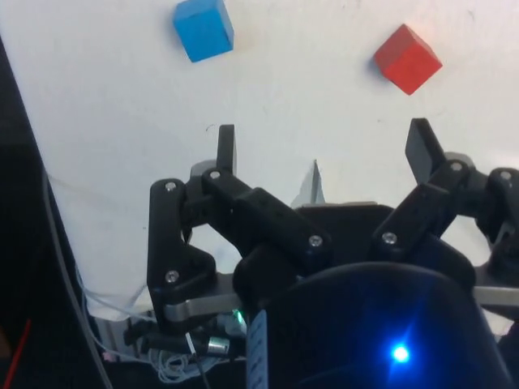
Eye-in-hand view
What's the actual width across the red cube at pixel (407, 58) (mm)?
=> 67
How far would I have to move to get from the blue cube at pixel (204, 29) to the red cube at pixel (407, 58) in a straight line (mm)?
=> 223
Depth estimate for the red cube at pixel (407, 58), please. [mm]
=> 547
